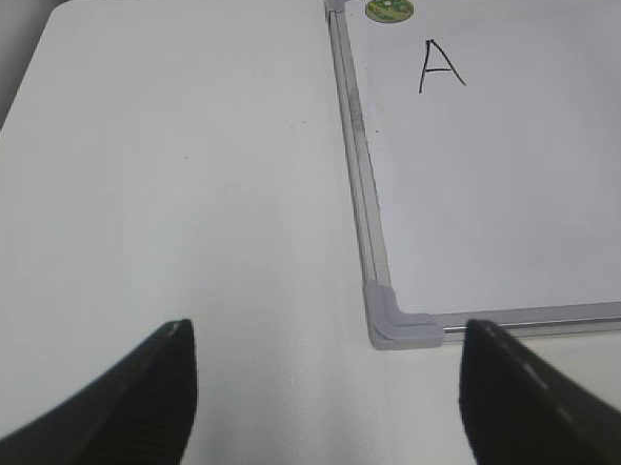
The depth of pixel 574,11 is 57.2 centimeters.
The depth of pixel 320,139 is 48.3 centimeters.
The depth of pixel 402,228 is 41.2 centimeters.
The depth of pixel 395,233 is 41.0 centimeters.
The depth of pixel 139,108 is 51.9 centimeters.
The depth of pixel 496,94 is 49.9 centimeters.
